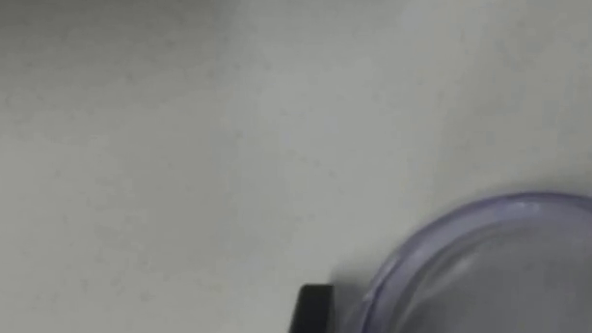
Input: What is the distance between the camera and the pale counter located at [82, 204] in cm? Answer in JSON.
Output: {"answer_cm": 16.3}
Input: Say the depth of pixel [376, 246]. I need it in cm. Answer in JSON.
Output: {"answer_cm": 15.7}
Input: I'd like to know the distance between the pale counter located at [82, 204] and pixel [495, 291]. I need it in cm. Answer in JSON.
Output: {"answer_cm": 9.4}
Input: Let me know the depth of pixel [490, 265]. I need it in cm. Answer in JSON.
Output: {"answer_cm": 15.3}
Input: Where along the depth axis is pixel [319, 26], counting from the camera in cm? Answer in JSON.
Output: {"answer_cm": 14.8}
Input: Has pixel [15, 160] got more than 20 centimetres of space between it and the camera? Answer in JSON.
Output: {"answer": false}
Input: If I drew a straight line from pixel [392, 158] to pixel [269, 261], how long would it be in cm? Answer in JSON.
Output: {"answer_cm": 3.7}
